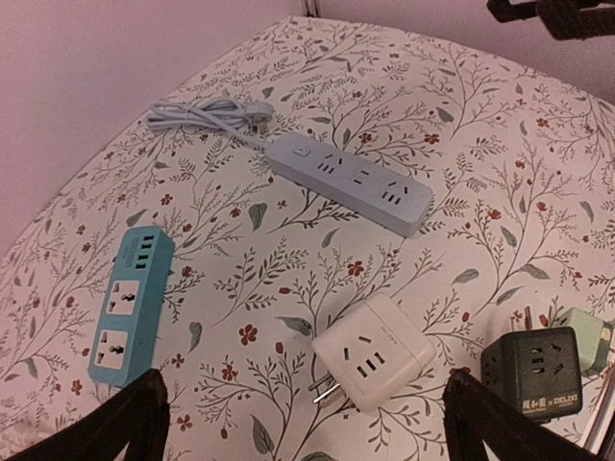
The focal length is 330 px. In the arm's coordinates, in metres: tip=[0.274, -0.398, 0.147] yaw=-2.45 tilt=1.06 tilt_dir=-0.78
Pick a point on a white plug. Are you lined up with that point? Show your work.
White plug: at (375, 351)
Going straight down, the gripper lands at: (341, 413)
Offset right in the image ≈ 0.025 m
Offset up in the image ≈ 0.034 m
Image right, in the arm's axes = (cos(yaw), sin(yaw)) = (cos(-2.45), sin(-2.45)) = (-0.770, -0.638)
Image up, in the arm's axes = (-sin(yaw), cos(yaw)) = (0.638, -0.770)
Move = offset right · image right + offset up · image up = 0.025 · (-0.770, -0.638) + 0.034 · (0.638, -0.770) = (0.002, -0.042) m
New position = tip + move = (0.274, -0.398) + (0.002, -0.042) = (0.276, -0.440) m
Distance to move = √(0.002² + (-0.042)²) = 0.042 m
Lined up (within 0.02 m)? 0.042 ≥ 0.02, so no
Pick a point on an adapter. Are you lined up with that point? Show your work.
Adapter: at (125, 338)
Going straight down, the gripper lands at: (341, 413)
Offset right in the image ≈ -0.177 m
Offset up in the image ≈ 0.050 m
Image right, in the arm's axes = (cos(yaw), sin(yaw)) = (cos(-2.45), sin(-2.45)) = (-0.770, -0.638)
Image up, in the arm's axes = (-sin(yaw), cos(yaw)) = (0.638, -0.770)
Move = offset right · image right + offset up · image up = -0.177 · (-0.770, -0.638) + 0.050 · (0.638, -0.770) = (0.168, 0.074) m
New position = tip + move = (0.274, -0.398) + (0.168, 0.074) = (0.442, -0.324) m
Distance to move = √(0.168² + 0.074²) = 0.184 m
Lined up (within 0.02 m)? 0.184 ≥ 0.02, so no
